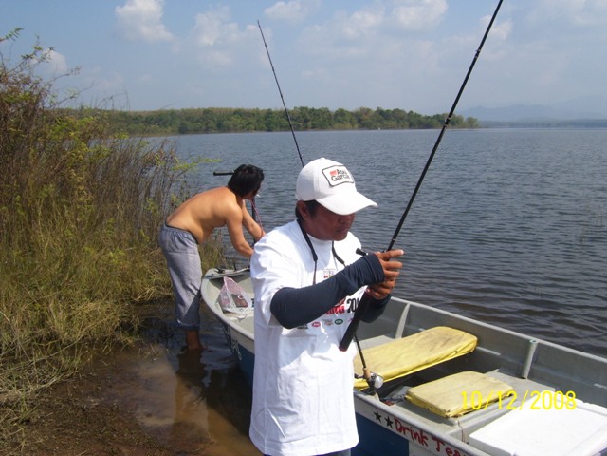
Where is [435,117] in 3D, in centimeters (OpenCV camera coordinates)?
(1314, -1097, 5847)

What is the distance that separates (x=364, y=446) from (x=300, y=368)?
2077mm

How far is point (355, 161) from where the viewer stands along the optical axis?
87.9 feet

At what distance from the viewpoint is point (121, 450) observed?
4.12 m

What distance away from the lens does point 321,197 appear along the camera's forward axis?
2.16 m

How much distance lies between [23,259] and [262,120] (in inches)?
1810

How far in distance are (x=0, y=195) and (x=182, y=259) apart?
7.37 feet

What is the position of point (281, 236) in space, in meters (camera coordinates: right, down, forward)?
(-0.08, 0.03, 2.20)

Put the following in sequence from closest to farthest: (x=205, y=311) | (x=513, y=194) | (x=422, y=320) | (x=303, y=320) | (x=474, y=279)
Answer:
(x=303, y=320) < (x=422, y=320) < (x=205, y=311) < (x=474, y=279) < (x=513, y=194)

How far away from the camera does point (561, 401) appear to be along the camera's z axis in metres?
3.66

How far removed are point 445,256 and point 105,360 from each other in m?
6.80

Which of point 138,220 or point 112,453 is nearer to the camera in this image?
point 112,453

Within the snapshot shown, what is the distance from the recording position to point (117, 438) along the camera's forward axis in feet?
14.0

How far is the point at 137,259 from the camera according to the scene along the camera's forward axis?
737cm

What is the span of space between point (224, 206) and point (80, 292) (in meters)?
1.75

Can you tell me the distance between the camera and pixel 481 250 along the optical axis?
11.1 meters

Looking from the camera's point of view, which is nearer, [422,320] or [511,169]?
[422,320]

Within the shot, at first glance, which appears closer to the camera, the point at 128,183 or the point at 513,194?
the point at 128,183

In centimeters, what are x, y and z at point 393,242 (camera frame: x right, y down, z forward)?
(39, 6, 258)

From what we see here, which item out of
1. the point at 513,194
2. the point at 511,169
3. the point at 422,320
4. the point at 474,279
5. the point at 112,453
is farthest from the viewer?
the point at 511,169

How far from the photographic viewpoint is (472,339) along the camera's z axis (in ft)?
15.3

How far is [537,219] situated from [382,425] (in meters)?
10.8

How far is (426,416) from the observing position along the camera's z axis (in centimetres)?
376
